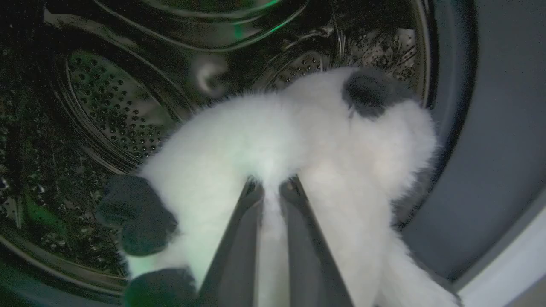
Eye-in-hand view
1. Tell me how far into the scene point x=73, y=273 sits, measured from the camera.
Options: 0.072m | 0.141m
0.141m
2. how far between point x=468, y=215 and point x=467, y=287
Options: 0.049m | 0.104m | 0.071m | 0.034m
0.049m
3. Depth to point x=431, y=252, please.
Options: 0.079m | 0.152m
0.152m
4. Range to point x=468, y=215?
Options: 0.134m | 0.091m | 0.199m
0.134m
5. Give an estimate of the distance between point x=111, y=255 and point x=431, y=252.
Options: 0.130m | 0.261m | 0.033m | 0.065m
0.261m
